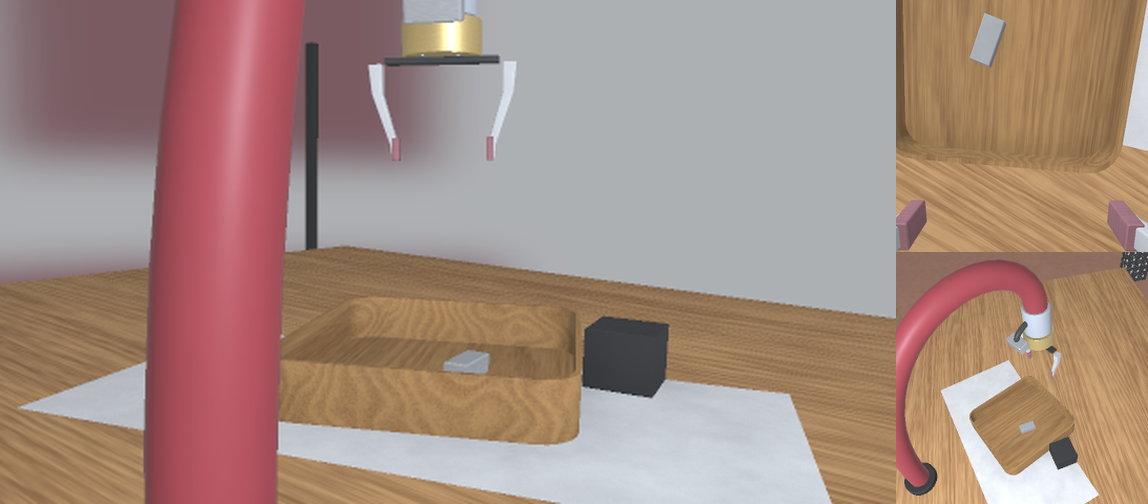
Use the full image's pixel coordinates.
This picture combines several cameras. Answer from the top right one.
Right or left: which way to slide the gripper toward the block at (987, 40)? left
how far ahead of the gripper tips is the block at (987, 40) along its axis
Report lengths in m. 0.173 m
